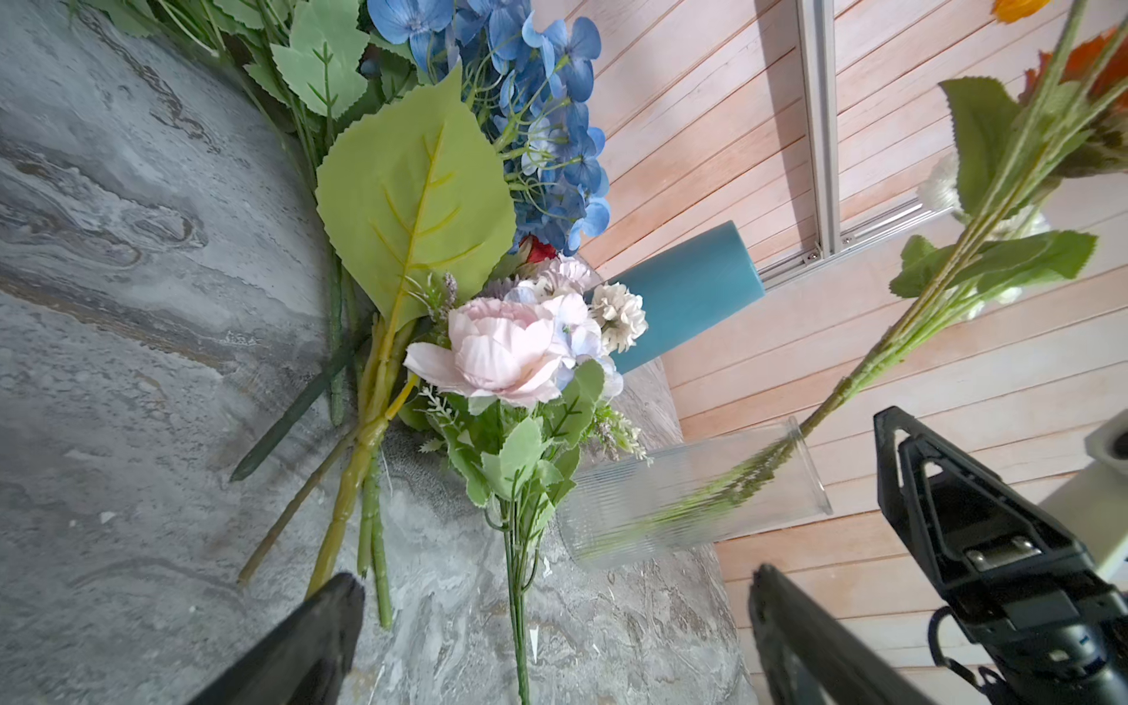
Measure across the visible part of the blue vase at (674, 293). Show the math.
True size ≈ 8.1 cm
Edges: (655, 255), (695, 335)
Size in pixels = √((695 − 655)² + (335 − 255)²) = 89 px
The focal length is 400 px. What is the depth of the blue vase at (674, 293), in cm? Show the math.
Depth = focal length × true size / size in pixels = 400 × 8.1 / 89 = 36.4 cm
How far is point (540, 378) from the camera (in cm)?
17.1
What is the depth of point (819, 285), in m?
0.806
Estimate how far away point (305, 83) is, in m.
0.202
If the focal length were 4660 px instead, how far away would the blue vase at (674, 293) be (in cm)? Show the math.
Depth = focal length × true size / size in pixels = 4660 × 8.1 / 89 = 424.1 cm
